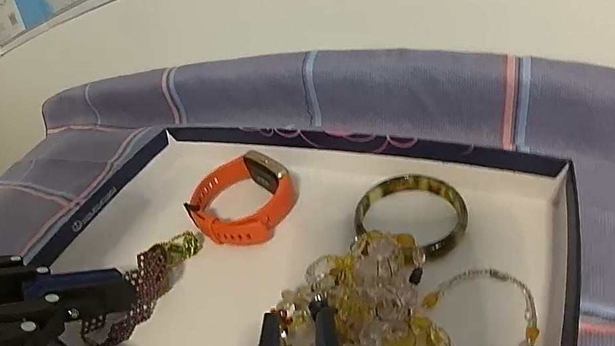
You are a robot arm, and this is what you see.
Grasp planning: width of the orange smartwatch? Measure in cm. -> 6.1
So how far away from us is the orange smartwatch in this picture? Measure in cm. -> 25.9
